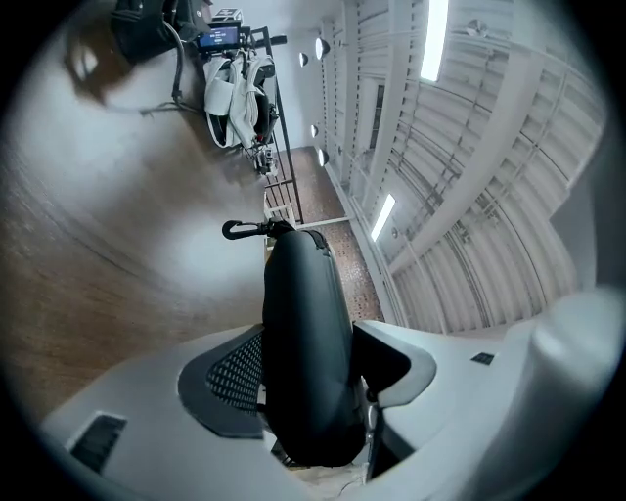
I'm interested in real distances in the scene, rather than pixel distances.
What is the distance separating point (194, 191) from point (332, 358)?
0.309 meters

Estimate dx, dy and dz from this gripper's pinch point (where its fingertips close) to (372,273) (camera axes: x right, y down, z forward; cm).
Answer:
(156.5, 64.1, 328.8)

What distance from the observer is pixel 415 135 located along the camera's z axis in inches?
67.55

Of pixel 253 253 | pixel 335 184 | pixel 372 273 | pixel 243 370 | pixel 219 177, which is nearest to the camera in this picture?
pixel 243 370

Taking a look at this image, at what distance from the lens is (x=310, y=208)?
14.469 ft

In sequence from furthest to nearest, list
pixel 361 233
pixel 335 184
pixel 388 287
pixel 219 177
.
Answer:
pixel 335 184 > pixel 361 233 > pixel 388 287 > pixel 219 177

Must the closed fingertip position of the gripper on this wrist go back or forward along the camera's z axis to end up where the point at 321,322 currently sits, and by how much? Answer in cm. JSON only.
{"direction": "back", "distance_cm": 2.6}

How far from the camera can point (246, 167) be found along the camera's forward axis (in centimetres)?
52.8

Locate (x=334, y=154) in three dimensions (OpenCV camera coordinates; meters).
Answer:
(0.927, -3.187, 4.662)

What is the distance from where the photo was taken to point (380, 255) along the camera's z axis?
10.610 feet

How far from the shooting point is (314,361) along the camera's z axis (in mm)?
74

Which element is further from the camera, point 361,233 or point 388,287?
point 361,233

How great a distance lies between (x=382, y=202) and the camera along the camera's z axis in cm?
309.3

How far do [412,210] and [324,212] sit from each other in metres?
2.478

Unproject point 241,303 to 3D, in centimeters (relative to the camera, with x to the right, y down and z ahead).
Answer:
(-15.6, 13.8, 31.7)

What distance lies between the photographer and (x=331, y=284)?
3.87 inches

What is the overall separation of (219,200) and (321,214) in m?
4.119

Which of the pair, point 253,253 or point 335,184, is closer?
point 253,253

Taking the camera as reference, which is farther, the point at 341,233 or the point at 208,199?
the point at 341,233

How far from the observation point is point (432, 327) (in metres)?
2.050

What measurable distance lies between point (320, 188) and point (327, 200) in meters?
0.563

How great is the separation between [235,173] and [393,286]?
338.1 cm

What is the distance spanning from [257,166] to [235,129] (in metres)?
0.355

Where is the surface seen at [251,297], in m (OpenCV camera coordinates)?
(-0.154, 0.147, 0.383)

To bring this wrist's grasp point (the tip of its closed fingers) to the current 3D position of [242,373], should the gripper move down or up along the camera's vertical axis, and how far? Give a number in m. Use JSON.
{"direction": "down", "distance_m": 0.023}

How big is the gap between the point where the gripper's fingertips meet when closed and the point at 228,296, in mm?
242

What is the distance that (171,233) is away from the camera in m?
0.162
